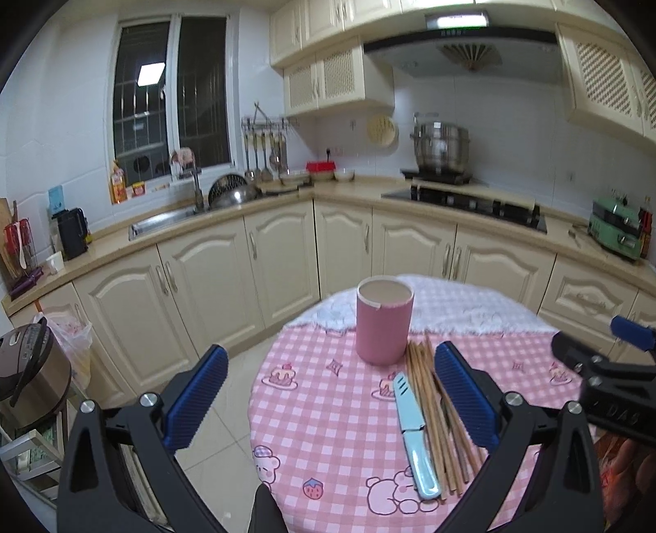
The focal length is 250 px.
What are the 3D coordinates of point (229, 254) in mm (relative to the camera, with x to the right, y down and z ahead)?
(-479, -93, 1128)

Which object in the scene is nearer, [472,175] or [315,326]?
[315,326]

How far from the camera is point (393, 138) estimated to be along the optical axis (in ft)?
4.749

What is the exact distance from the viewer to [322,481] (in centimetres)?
20.5

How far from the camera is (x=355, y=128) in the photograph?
164.0 cm

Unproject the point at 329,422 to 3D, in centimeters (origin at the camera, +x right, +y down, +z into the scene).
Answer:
(-0.1, 18.5, 27.7)

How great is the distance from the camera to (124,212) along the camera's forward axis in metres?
1.103

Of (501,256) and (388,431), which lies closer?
(388,431)

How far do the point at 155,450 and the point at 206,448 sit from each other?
1146 mm

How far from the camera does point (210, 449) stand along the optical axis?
0.805m

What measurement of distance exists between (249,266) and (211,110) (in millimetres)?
1170

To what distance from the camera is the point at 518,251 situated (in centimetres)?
71.1

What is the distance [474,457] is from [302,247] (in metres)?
1.343

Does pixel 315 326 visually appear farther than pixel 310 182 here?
No

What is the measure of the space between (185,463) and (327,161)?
7.256 ft

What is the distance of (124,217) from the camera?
3.635 ft

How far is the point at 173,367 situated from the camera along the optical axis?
104.5 cm
